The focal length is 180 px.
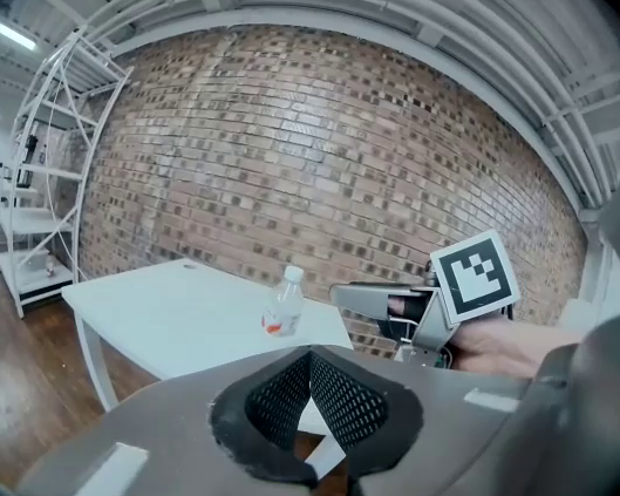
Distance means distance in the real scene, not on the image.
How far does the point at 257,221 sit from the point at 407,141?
0.861 m

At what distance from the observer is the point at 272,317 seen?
289 millimetres

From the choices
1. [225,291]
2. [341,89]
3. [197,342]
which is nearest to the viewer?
[197,342]

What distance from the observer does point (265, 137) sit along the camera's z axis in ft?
2.523

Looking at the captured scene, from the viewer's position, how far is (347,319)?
0.837 meters

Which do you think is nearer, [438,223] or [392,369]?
[392,369]

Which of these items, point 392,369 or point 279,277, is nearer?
point 392,369

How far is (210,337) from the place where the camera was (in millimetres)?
359

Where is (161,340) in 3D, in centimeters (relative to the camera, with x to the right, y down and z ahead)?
(-31.4, 19.6, 27.8)

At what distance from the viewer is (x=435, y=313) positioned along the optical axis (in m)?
0.134

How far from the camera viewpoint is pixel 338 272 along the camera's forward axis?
2.693 feet

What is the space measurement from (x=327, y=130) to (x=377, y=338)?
1.087m

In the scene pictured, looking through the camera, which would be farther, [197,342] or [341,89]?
[341,89]

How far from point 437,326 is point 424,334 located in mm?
14

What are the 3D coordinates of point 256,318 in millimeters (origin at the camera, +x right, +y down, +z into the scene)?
(-170, 223, 520)

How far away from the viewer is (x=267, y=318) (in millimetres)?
294

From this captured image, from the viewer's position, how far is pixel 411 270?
0.823 m

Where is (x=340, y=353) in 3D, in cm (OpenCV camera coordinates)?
(1.8, 6.0, 9.1)

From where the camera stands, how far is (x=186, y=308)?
16.68 inches

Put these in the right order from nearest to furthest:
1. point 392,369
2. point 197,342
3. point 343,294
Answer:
point 392,369 < point 343,294 < point 197,342

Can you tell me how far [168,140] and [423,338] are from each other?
4.310 ft

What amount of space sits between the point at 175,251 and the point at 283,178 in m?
0.688

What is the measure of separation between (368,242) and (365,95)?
785 mm
